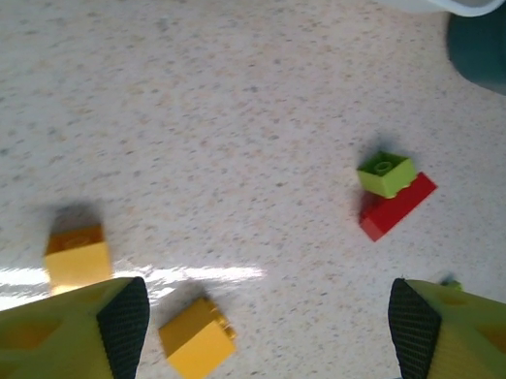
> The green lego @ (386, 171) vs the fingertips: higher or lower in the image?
Higher
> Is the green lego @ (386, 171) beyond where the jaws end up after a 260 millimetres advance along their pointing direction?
No
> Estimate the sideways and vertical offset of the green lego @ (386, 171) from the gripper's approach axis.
Right by 92 millimetres / down by 71 millimetres
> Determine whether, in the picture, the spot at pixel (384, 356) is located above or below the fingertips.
Below
